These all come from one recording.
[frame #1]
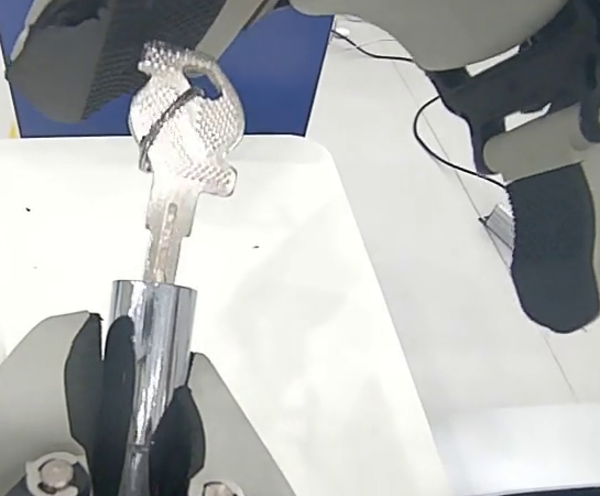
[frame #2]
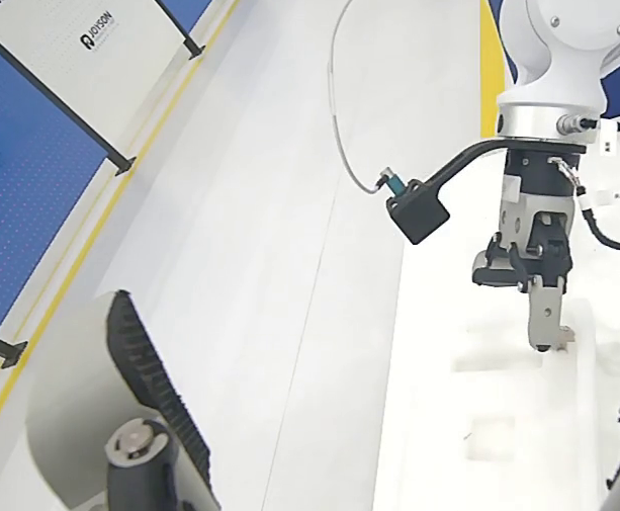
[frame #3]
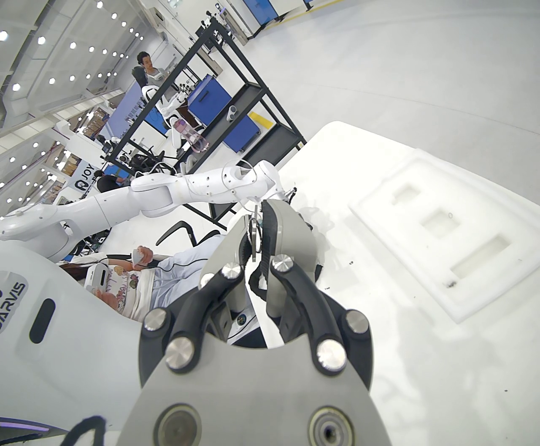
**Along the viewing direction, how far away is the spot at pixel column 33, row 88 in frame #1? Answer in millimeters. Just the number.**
117

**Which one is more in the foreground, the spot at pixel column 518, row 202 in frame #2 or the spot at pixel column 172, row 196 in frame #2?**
spot at pixel column 518, row 202 in frame #2

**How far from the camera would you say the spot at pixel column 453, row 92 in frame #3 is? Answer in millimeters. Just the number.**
1190

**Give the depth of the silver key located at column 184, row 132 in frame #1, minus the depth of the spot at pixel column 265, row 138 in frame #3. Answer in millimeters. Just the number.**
-1365

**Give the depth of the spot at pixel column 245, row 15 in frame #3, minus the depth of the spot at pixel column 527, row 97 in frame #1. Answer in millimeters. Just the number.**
4943

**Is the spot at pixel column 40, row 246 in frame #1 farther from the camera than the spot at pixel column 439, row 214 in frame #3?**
Yes.

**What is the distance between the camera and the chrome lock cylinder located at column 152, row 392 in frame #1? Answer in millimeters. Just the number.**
102

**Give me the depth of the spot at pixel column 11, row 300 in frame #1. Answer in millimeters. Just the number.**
456

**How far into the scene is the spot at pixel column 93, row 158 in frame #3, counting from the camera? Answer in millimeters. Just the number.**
4838

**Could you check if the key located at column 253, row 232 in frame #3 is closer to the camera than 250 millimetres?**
Yes.

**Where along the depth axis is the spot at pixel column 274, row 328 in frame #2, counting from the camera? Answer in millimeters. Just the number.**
1720

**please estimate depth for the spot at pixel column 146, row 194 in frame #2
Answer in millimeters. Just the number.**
3166

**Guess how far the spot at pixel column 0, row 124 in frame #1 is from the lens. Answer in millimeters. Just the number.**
1685

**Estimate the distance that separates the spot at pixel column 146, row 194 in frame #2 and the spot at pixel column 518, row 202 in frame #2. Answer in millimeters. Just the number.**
3043

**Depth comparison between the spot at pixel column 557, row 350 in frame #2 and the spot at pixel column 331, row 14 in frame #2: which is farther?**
spot at pixel column 331, row 14 in frame #2

